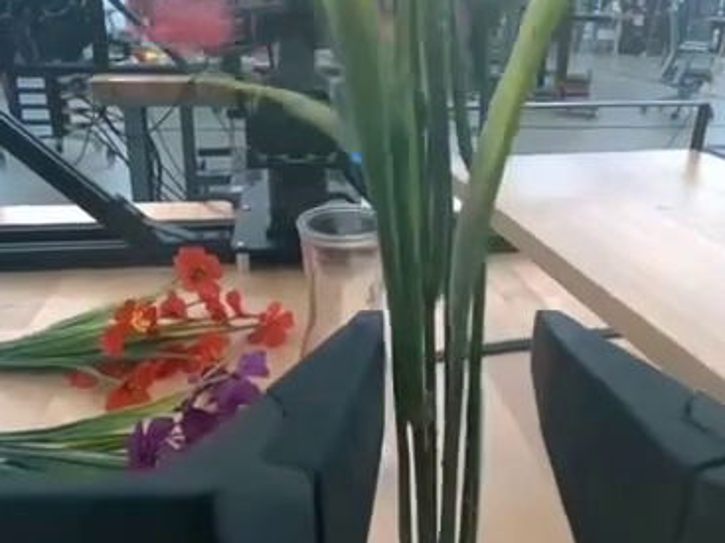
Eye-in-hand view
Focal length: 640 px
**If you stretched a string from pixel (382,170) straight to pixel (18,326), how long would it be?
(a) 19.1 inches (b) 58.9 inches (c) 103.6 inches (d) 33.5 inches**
a

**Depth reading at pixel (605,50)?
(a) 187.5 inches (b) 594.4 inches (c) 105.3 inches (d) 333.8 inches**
a

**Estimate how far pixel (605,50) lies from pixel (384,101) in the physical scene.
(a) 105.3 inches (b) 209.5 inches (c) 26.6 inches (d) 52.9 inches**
b

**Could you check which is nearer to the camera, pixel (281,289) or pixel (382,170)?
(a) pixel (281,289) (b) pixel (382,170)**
b

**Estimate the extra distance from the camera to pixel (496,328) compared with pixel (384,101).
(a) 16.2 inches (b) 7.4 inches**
a

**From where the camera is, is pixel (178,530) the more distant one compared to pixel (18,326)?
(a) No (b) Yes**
a

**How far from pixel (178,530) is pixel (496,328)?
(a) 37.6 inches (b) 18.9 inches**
b

